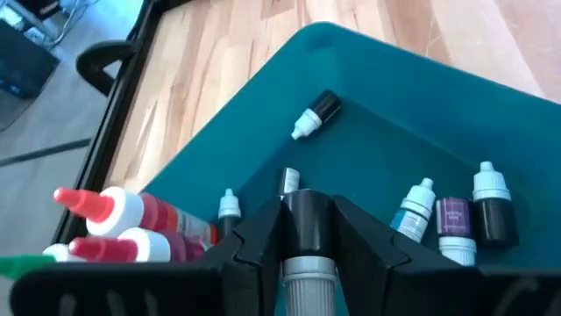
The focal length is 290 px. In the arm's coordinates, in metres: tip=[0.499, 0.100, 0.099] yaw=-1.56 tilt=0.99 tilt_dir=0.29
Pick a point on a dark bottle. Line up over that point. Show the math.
Dark bottle: pixel (305, 223)
Going straight down, the gripper lands at: (308, 210)
Offset right in the image ≈ 0.004 m
Offset up in the image ≈ -0.010 m
Image right, in the arm's axes = (cos(yaw), sin(yaw)) = (cos(-1.56), sin(-1.56)) = (0.011, -1.000)
Image up, in the arm's axes = (-sin(yaw), cos(yaw)) = (1.000, 0.011)
Move = offset right × image right + offset up × image up = 0.004 × (0.011, -1.000) + (-0.010) × (1.000, 0.011) = (-0.010, -0.004) m
Goal = tip + move = (0.499, 0.100) + (-0.010, -0.004) = (0.489, 0.096) m
Distance to move = √((-0.010)² + (-0.004)²) = 0.011 m
Lined up before the move (within 0.02 m)? 0.011 < 0.02, so yes
